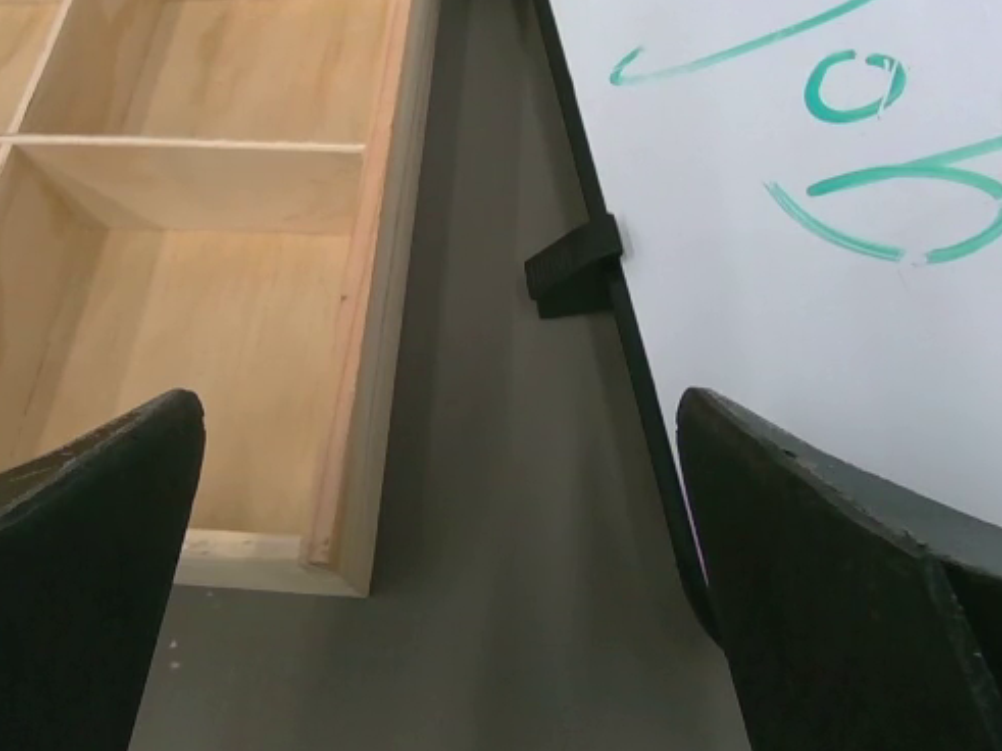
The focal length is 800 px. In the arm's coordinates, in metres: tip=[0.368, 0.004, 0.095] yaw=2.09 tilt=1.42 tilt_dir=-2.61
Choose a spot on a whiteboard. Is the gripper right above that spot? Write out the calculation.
Whiteboard: pixel (911, 313)
Spot straight below the gripper: (468, 526)
Offset right in the image: about 0.098 m
Offset up in the image: about 0.024 m
Image right, in the arm's axes = (cos(yaw), sin(yaw)) = (cos(2.09), sin(2.09)) = (-0.496, 0.868)
Image up, in the arm's axes = (-sin(yaw), cos(yaw)) = (-0.868, -0.496)
Move = offset right * image right + offset up * image up = 0.098 * (-0.496, 0.868) + 0.024 * (-0.868, -0.496) = (-0.069, 0.073) m
Goal = tip + move = (0.368, 0.004) + (-0.069, 0.073) = (0.299, 0.077) m
Length of the move = sqrt((-0.069)^2 + 0.073^2) = 0.100 m
Lined up (within 0.02 m)? 0.100 >= 0.02, so no
